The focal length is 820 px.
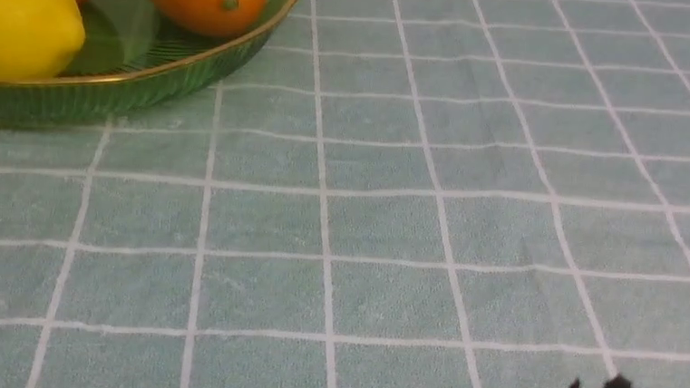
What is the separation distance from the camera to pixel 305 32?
0.456 metres

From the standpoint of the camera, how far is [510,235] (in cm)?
33.4

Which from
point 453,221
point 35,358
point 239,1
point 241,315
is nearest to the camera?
point 35,358

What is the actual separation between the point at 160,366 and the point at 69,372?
2.9 cm

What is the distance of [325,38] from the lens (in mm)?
452

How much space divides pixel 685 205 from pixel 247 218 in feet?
0.606

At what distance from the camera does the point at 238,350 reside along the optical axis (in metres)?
0.272

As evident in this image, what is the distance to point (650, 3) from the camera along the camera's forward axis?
518mm

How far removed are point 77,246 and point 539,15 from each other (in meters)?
0.308

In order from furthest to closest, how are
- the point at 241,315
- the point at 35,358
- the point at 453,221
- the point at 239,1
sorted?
the point at 239,1, the point at 453,221, the point at 241,315, the point at 35,358

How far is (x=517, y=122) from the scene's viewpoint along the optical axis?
1.316ft

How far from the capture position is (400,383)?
10.59 inches

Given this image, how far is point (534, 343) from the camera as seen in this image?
290mm

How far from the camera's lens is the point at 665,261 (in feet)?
1.086

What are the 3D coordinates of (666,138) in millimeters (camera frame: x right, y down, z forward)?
(149, -25, 402)

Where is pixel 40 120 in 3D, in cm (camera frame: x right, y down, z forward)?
(-13.5, -3.3, 35.9)

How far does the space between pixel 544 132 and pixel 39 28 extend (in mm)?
231

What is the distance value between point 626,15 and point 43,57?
1.082 ft

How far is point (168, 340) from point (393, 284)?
3.38 inches

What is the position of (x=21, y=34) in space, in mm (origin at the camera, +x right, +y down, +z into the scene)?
(-136, -67, 343)

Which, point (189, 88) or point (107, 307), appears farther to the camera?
point (189, 88)

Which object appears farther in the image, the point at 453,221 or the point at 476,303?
the point at 453,221

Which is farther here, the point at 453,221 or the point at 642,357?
the point at 453,221
